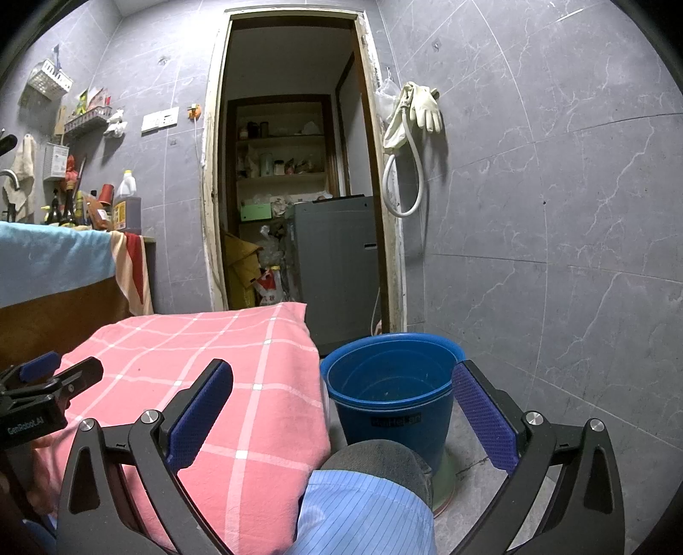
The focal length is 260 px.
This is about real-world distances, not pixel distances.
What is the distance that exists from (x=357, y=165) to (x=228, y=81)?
138.1cm

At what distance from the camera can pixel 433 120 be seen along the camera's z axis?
2.370ft

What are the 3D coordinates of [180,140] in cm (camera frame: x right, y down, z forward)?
(-62.1, -56.5, 77.3)

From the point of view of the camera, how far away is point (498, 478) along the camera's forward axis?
1.276ft

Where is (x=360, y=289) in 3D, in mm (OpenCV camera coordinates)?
(114, 27, 1423)

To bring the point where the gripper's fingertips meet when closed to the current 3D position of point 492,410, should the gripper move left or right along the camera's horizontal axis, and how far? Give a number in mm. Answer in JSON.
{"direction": "right", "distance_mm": 51}

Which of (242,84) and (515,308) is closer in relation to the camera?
(515,308)

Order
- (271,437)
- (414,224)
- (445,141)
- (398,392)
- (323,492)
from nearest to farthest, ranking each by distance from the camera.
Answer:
(323,492)
(271,437)
(398,392)
(445,141)
(414,224)

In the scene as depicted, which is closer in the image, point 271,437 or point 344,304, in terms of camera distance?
point 271,437

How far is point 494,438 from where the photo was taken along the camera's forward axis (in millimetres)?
65

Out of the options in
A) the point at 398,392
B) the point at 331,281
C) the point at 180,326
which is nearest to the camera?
the point at 180,326

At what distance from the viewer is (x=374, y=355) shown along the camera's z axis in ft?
1.878

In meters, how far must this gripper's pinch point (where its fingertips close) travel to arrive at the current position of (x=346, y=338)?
1.345

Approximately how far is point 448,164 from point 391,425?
82.5 cm

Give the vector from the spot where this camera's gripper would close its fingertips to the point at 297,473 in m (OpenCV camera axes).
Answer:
(-0.036, 0.121, 0.046)

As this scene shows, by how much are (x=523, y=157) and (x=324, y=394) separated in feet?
2.246

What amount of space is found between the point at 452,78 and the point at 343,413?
1.009 m

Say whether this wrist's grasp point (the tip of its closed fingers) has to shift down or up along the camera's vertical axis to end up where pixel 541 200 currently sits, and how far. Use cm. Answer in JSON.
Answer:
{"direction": "up", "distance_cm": 23.6}

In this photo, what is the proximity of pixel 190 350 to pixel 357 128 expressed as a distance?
1.812 metres

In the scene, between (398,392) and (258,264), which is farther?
(258,264)

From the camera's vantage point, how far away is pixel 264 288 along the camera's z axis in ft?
5.950

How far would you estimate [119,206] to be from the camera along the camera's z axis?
615mm

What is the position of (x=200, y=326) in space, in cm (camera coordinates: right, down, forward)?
(-29.7, 9.0, 50.5)

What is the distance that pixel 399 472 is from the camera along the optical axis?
0.166 m

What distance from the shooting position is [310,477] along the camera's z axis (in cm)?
17.2

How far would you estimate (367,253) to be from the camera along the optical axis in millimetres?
1417

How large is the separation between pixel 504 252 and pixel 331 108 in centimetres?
214.1
